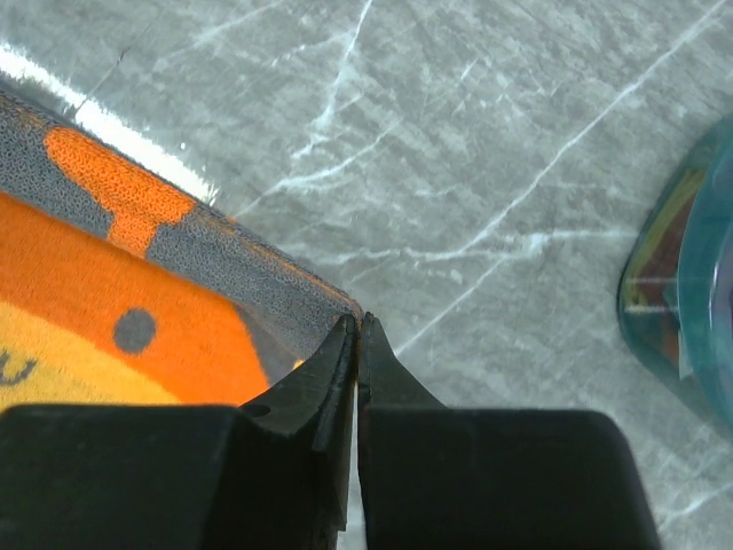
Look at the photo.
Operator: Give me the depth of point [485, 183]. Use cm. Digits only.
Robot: 25.8
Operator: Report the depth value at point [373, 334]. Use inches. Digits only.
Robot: 4.9
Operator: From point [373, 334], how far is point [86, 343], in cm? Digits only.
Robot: 14.8
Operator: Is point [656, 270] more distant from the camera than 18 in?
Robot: no
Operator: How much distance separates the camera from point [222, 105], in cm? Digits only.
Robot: 21.8
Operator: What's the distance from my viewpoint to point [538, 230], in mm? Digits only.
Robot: 269
